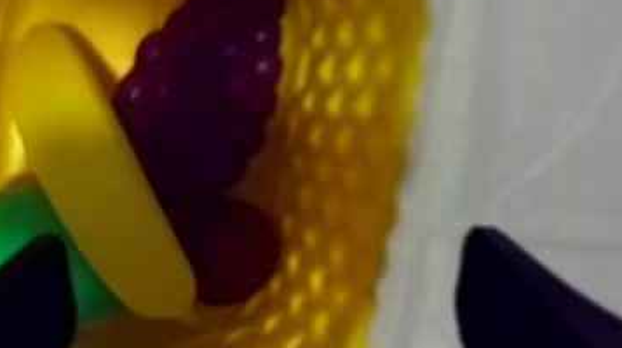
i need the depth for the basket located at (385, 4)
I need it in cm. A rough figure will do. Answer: ~24 cm.
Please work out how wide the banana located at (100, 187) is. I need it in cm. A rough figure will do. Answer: ~4 cm.
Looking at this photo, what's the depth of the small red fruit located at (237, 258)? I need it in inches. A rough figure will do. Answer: ~11 in.
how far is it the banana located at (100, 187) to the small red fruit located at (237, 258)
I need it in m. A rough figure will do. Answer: ~0.07 m.
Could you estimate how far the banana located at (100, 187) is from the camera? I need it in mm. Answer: ~233 mm.
